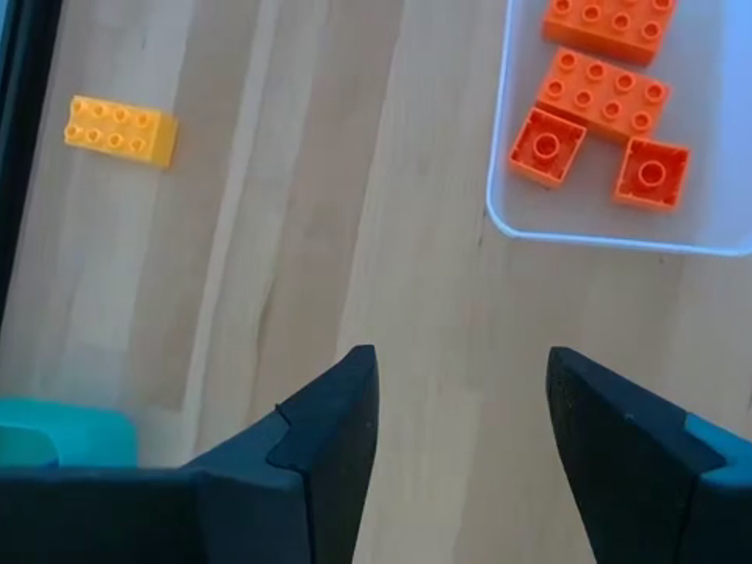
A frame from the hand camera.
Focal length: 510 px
Operator: I'm about to grab the four-stud red-orange block at (549, 140). How wide is it? Roughly is fine. Answer in a sentence.
Robot: The physical width of the four-stud red-orange block at (549, 140) comes out to 0.03 m.
Operator: Can you estimate how far the four-stud red-orange block at (549, 140) is from the eight-stud orange block at (616, 28)? Roughly is fine. Answer in a sentence.
Robot: A string stretched from the eight-stud orange block at (616, 28) to the four-stud red-orange block at (549, 140) would measure 0.07 m.
